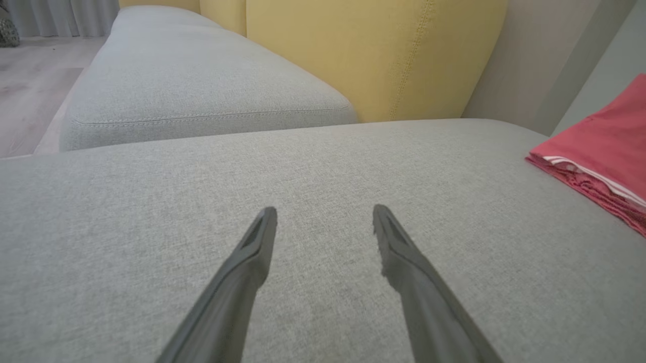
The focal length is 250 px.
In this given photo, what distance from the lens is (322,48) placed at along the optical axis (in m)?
0.725

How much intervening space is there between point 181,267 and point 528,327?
19.3cm

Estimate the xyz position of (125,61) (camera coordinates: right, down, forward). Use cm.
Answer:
(-42.2, -28.1, 50.6)

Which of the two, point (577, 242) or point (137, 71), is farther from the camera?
point (137, 71)

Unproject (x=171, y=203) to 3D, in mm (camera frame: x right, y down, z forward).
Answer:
(-105, 7, 168)

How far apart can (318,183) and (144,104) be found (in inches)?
14.04

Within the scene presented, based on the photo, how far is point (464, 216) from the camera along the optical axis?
19.8cm

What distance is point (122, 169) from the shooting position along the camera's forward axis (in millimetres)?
199

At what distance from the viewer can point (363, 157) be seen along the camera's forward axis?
0.259 m

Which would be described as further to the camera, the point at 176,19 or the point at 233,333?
the point at 176,19

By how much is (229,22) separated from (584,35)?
1.636 m

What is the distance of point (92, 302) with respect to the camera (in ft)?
0.360

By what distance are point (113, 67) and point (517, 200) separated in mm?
703

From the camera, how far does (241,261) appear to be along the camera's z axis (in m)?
0.077

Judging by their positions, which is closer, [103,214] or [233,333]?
[233,333]

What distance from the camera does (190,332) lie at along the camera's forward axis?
5.7 cm

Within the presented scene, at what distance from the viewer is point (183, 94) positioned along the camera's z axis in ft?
1.378
